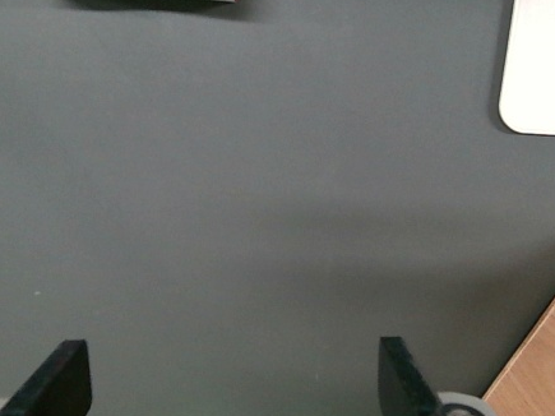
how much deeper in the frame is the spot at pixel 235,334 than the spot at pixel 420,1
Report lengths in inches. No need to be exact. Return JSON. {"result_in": 4}
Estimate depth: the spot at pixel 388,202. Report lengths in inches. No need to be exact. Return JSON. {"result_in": 25}
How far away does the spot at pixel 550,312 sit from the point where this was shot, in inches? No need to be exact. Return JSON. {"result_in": 26}
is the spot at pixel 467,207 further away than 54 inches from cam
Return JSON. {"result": false}
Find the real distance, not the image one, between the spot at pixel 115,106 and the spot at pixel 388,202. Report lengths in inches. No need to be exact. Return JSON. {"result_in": 14}
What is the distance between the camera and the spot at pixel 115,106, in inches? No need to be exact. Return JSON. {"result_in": 23}
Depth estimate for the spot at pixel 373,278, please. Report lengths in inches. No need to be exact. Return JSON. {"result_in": 26}
